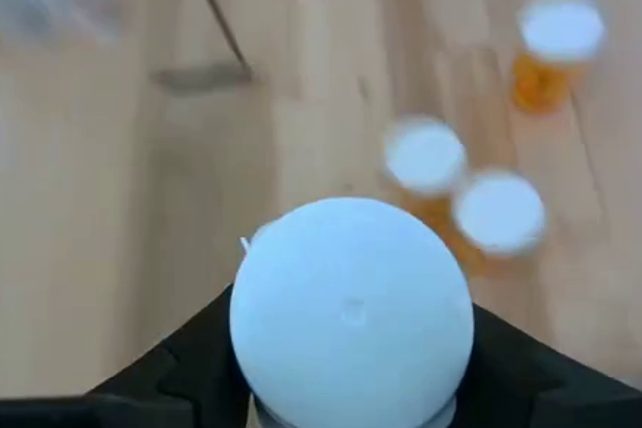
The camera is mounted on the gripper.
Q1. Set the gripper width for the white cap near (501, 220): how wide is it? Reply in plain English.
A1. The real-world width of the white cap near (501, 220) is close to 48 millimetres.

